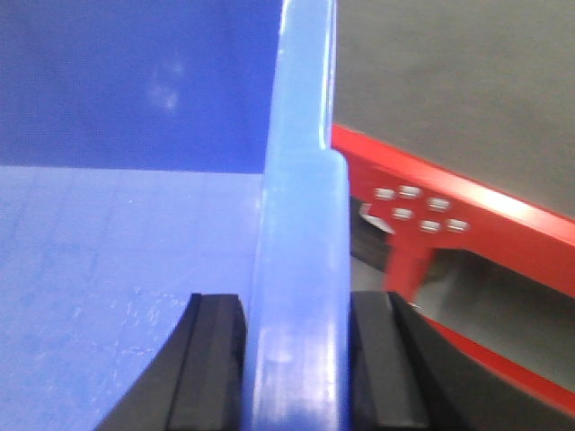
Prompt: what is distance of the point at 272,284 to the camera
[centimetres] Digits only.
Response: 9.3

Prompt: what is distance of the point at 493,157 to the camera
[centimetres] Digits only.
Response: 54.6

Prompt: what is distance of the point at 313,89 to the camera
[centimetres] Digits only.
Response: 12.5

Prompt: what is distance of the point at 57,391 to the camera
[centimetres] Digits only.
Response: 25.3

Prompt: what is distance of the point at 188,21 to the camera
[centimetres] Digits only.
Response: 21.9

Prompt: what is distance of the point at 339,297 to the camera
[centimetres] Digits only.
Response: 9.2

